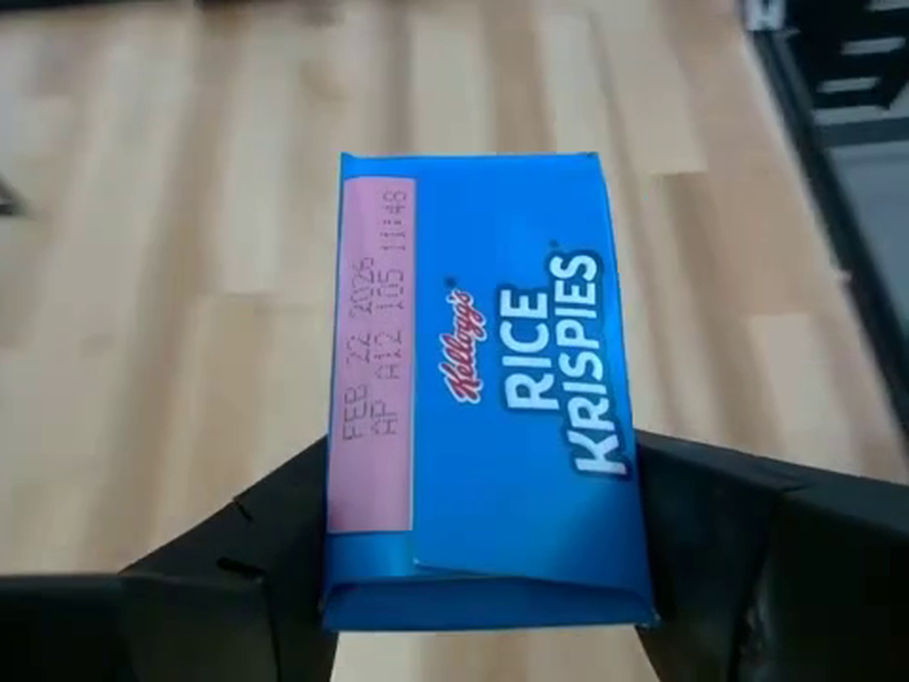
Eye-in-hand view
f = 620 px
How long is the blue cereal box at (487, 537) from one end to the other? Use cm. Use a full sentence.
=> Lengthwise, the blue cereal box at (487, 537) comes in at around 7.0 cm.
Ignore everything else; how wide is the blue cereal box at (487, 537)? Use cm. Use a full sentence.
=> Side to side, the width of the blue cereal box at (487, 537) is about 4.0 cm.
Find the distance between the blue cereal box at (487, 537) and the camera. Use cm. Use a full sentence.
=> Relative to the camera, the blue cereal box at (487, 537) sits at a depth of 7.3 cm.
